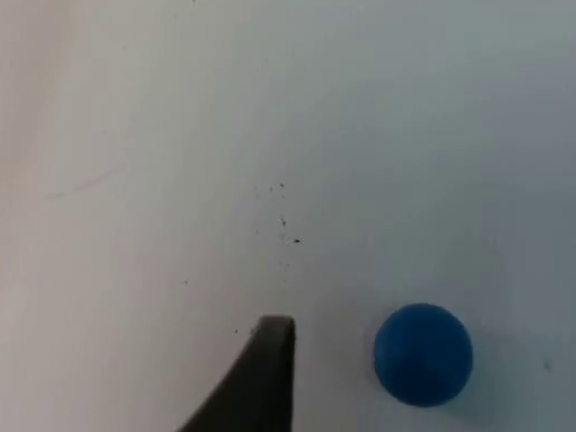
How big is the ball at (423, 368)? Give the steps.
Real span ≈ 4.3 cm
Edges: (423, 303), (423, 407)
Span in the image = 407 - 303 = 104 px
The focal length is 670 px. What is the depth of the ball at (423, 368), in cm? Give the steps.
Depth = focal length * real span / span in the image = 670 * 4.3 / 104 = 27.7 cm
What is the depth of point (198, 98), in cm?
37.0
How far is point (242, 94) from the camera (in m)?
0.37
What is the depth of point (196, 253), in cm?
33.7
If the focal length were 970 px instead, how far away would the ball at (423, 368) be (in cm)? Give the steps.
Depth = focal length * real span / span in the image = 970 * 4.3 / 104 = 40.1 cm
